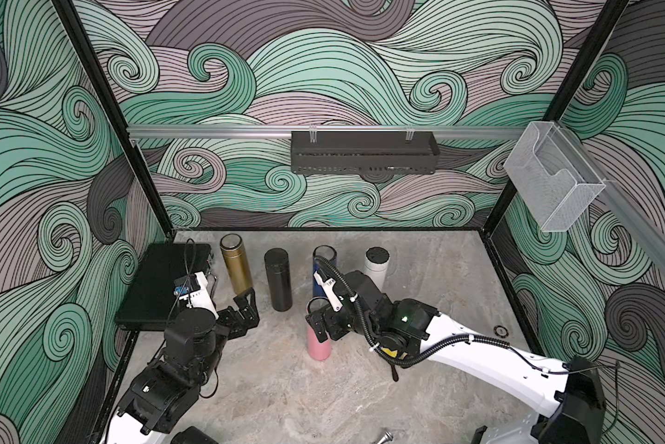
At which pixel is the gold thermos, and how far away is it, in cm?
(233, 248), 89.4 cm
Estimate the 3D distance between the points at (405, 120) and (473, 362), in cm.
73.1
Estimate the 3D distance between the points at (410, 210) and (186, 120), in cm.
79.8
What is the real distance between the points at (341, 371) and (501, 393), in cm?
41.0
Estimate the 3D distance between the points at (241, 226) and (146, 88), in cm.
52.3
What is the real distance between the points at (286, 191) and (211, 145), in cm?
28.2
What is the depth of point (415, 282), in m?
1.091
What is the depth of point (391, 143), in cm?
98.1
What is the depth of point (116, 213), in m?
0.968
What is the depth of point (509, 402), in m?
0.845
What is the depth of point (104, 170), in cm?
91.0
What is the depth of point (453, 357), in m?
0.491
